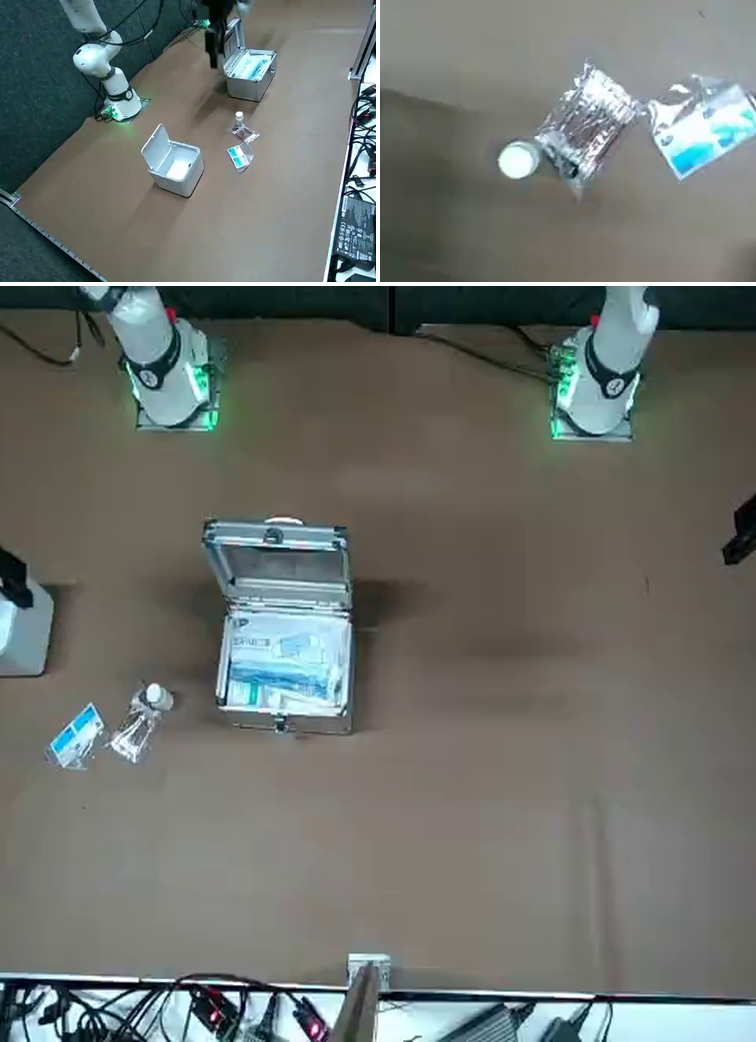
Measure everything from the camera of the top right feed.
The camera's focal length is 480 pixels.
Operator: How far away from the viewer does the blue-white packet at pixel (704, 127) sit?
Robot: 0.478 m
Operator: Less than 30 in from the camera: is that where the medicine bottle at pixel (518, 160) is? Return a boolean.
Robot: true
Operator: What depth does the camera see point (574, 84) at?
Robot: 0.492 m
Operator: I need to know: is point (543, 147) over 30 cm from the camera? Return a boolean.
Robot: true
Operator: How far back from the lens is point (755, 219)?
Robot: 0.479 m
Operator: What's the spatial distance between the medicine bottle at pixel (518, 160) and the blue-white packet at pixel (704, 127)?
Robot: 0.187 m
